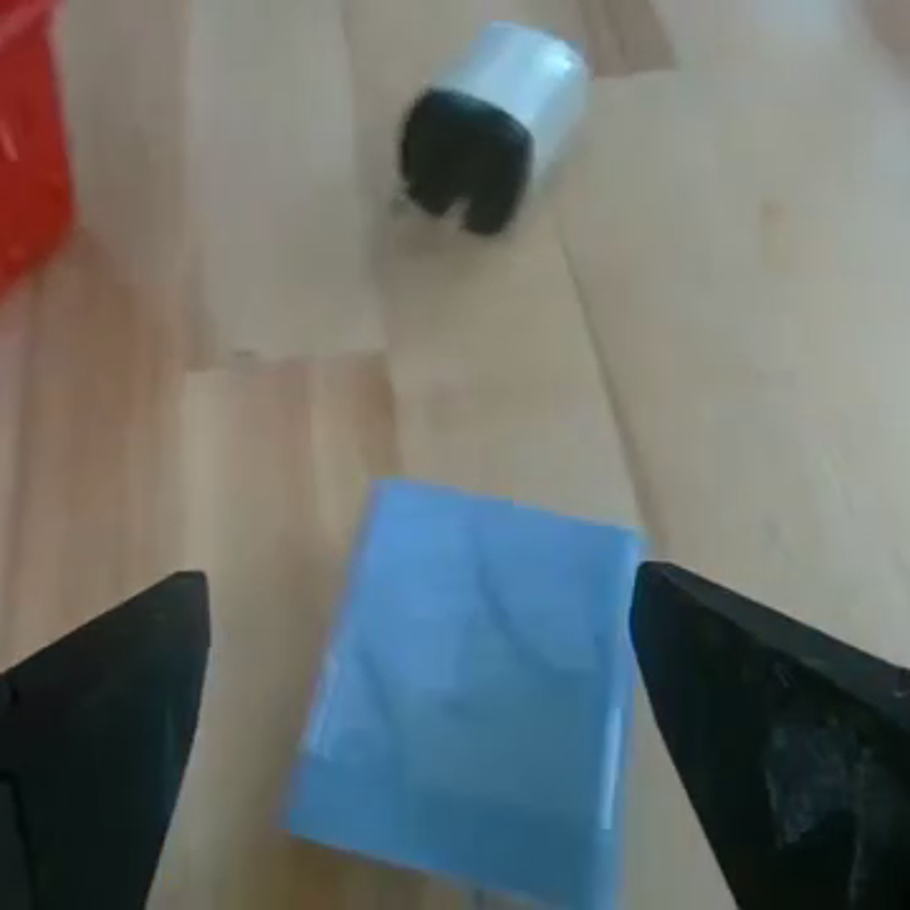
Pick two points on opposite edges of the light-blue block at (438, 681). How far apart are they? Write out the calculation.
Real span ≈ 4.3 cm
Edge pixels: (327, 655), (627, 727)
Apparent span = sqrt((627 - 327)^2 + (727 - 655)^2) = 309 px
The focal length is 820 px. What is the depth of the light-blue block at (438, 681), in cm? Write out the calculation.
Distance = focal length * real span / apparent span = 820 * 4.3 / 309 = 11.4 cm
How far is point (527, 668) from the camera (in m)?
0.117
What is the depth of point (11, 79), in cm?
14.9
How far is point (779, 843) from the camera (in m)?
0.076
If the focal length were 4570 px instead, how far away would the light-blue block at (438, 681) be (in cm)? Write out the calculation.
Distance = focal length * real span / apparent span = 4570 * 4.3 / 309 = 63.6 cm
